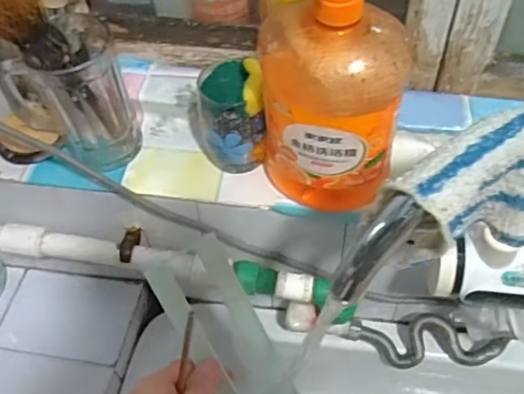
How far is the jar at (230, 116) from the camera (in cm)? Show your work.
Edge pixels: (226, 60), (238, 173)
Actual span ≈ 10.9 cm
Span in the image = √((238 - 226)² + (173 - 60)²) = 114 px
Focal length ≈ 580 px
Depth = focal length × actual span / span in the image = 580 × 10.9 / 114 = 55.5 cm
